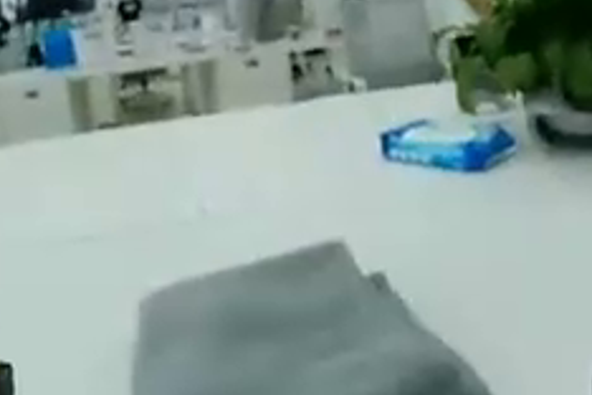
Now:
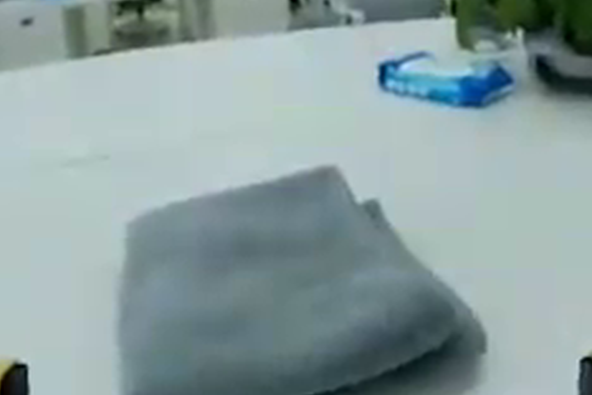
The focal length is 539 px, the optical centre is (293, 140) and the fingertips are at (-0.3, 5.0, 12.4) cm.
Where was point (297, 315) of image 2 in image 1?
[309, 385]
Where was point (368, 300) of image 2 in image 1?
[377, 369]
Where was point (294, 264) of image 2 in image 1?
[305, 336]
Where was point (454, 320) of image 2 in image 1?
[460, 387]
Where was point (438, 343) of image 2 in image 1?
out of view
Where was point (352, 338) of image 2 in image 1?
out of view
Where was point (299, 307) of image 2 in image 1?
[311, 377]
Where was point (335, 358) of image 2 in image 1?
out of view
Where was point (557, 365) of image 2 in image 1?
out of view
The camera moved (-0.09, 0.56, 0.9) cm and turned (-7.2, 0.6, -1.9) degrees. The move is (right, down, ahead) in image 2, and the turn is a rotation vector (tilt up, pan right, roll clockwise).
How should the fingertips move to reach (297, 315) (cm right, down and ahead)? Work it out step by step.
In image 1: (309, 385)
Lens distortion: too large to triangulate
Estimated depth ~ 25.4 cm
Right of the camera ~ 0.2 cm
Down from the camera ~ 8.6 cm
From the fingertips = (right, down, depth) - fingertips = (0.2, 8.6, 25.4) - (-0.3, 5.0, 12.4) = (0.5, 3.6, 13.0) cm
Between the fingers? no
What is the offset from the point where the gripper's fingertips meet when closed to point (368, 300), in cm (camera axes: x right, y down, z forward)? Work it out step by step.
In image 1: (377, 369)
Lens distortion: too large to triangulate
Estimated depth ~ 25.2 cm
Right of the camera ~ 3.6 cm
Down from the camera ~ 7.8 cm
From the fingertips = (right, down, depth) - fingertips = (3.6, 7.8, 25.2) - (-0.3, 5.0, 12.4) = (3.9, 2.8, 12.8) cm
Between the fingers? no
